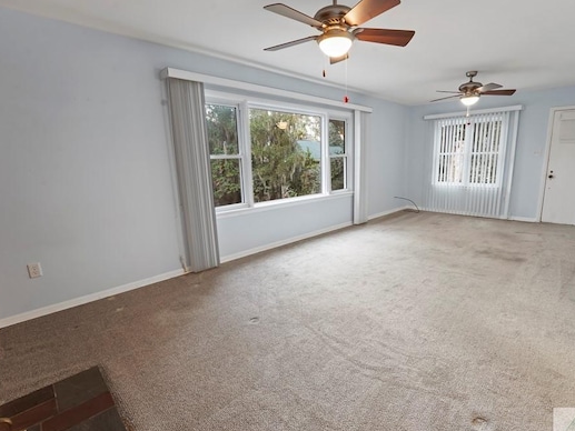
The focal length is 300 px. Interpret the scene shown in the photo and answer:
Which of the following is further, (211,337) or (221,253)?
(221,253)

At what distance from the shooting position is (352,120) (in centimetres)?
518

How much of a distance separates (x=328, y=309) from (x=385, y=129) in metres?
4.52

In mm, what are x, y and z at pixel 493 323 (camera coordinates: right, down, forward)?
(1556, 817, 2166)

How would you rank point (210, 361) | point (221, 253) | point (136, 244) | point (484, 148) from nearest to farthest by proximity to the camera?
point (210, 361) < point (136, 244) < point (221, 253) < point (484, 148)

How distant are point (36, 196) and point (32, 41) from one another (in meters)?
1.16

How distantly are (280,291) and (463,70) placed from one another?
3569 millimetres

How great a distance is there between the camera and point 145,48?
2.95m

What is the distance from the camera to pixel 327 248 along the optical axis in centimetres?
419

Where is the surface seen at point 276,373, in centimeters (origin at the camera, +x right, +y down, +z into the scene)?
(-6, 95, 184)

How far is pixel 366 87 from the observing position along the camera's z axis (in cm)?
482

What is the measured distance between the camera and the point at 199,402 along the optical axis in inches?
65.5

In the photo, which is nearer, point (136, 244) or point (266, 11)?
point (266, 11)

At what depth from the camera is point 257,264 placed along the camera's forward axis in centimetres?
367

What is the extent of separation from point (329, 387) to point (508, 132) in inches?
226

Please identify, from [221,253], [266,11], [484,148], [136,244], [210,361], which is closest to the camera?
[210,361]

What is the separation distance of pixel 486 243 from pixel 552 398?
2.99 meters

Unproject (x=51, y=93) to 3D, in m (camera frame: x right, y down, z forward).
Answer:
(-1.84, -0.96, 2.56)

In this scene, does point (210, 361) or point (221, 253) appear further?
point (221, 253)

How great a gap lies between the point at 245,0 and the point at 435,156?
5321 millimetres

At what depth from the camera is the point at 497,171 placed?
214 inches

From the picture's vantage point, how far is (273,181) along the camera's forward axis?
173 inches

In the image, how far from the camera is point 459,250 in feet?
12.6
